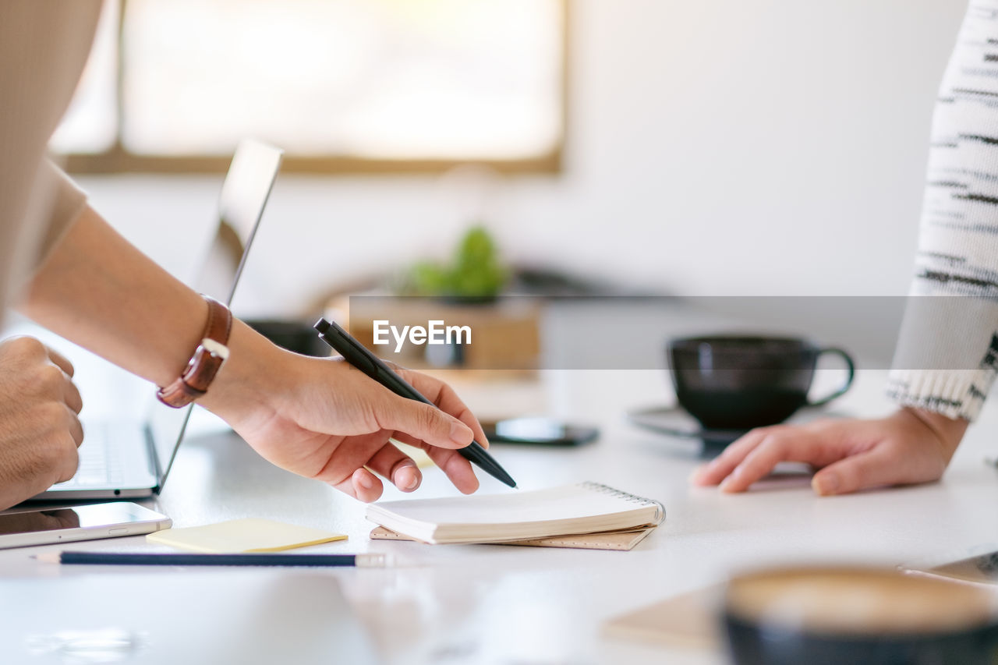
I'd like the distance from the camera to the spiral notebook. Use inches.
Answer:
31.2 inches
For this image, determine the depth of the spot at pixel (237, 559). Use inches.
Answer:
28.9 inches
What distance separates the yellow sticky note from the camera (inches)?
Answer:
30.3 inches
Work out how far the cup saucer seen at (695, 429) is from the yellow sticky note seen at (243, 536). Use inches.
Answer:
15.1 inches
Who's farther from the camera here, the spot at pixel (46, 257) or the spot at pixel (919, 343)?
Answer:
the spot at pixel (919, 343)
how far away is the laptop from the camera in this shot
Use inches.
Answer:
39.8 inches
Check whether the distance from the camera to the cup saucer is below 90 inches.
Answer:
yes
